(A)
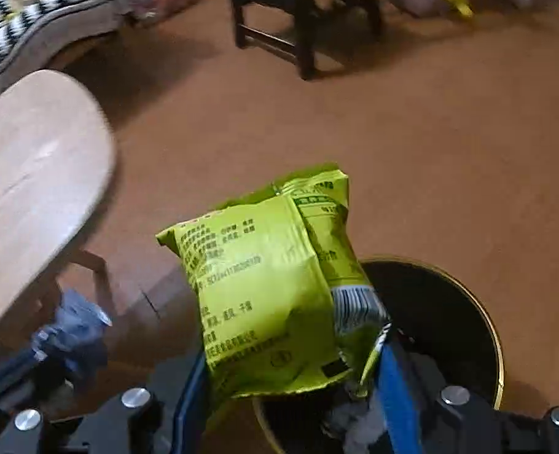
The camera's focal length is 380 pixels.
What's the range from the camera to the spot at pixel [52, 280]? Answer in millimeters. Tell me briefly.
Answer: The spot at pixel [52, 280] sits 242 mm from the camera.
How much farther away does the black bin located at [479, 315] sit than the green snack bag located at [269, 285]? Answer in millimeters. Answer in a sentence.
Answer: With the green snack bag located at [269, 285] set to zero depth, the black bin located at [479, 315] sits at 226 mm.
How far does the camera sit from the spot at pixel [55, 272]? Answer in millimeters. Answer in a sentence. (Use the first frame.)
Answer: The camera sees the spot at pixel [55, 272] at a depth of 244 mm.
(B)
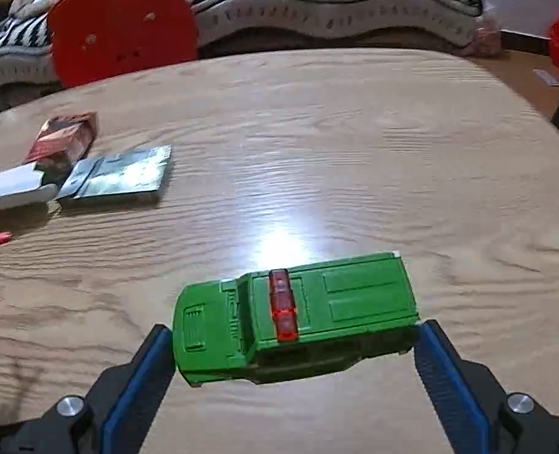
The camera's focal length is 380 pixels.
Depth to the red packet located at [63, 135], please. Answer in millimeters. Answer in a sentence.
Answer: From where the picture was taken, the red packet located at [63, 135] is about 331 mm away.
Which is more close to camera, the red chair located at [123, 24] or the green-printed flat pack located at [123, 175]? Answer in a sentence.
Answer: Looking at the red chair located at [123, 24] and the green-printed flat pack located at [123, 175], the camera sits closer to the green-printed flat pack.
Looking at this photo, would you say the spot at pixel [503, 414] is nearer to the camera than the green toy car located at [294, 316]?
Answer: Yes.
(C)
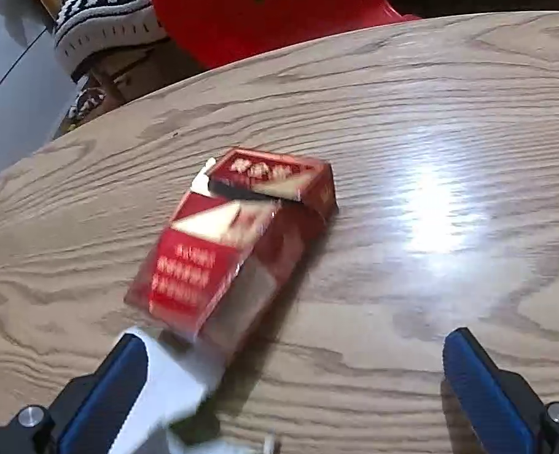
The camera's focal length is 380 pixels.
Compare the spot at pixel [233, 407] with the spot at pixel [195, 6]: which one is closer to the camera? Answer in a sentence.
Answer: Out of the spot at pixel [233, 407] and the spot at pixel [195, 6], closest to the camera is the spot at pixel [233, 407].
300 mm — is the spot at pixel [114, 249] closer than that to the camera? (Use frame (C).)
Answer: Yes.
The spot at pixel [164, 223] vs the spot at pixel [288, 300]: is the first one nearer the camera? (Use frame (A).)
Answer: No.
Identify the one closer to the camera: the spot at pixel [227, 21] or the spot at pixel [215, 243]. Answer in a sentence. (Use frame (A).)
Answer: Of the spot at pixel [227, 21] and the spot at pixel [215, 243], the shallower in depth is the spot at pixel [215, 243].
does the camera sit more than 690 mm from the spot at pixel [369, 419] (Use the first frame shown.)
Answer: No.
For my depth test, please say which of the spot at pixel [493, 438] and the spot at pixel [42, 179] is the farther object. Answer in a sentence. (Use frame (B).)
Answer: In terms of distance to the camera, between the spot at pixel [493, 438] and the spot at pixel [42, 179] the larger belongs to the spot at pixel [42, 179].
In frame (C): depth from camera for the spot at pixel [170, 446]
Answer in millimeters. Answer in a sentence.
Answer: The range from the camera to the spot at pixel [170, 446] is 114 mm.
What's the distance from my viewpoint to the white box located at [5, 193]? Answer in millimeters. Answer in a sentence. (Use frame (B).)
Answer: The picture puts the white box located at [5, 193] at a depth of 273 mm.
